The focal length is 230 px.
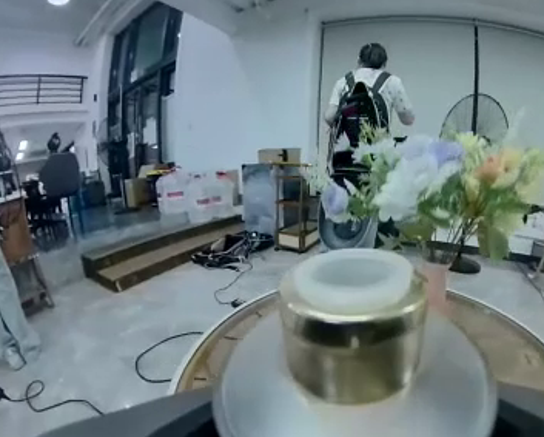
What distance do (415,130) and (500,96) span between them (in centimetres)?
97.9

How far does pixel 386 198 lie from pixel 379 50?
150.3 cm

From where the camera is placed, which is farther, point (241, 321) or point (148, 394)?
point (148, 394)

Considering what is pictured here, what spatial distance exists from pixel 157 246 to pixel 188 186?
0.870m

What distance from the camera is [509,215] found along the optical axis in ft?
0.487

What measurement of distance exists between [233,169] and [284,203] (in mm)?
1413

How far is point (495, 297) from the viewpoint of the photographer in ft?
3.226

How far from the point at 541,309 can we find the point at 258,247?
89.11 inches

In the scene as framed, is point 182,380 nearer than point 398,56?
Yes

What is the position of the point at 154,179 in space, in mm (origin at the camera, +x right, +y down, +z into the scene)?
(-1818, -620, 3705)

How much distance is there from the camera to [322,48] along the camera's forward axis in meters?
2.538

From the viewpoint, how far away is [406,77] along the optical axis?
2063mm

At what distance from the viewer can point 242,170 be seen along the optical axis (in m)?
2.434

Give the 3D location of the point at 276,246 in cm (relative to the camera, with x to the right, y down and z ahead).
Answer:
(3.7, 25.1, 215.7)

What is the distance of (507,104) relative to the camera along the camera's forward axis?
1498 millimetres

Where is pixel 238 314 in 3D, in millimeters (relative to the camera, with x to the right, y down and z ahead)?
(-68, 170, 411)

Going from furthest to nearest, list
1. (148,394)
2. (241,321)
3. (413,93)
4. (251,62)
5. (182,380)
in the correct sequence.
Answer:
1. (251,62)
2. (413,93)
3. (148,394)
4. (241,321)
5. (182,380)

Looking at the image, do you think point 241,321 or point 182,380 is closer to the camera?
point 182,380

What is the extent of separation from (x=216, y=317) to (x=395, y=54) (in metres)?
2.896

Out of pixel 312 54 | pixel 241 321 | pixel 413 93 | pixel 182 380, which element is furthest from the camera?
pixel 312 54

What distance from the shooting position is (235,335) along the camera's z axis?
1.264 ft

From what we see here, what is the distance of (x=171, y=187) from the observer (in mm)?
2787

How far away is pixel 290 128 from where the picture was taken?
2.724 metres
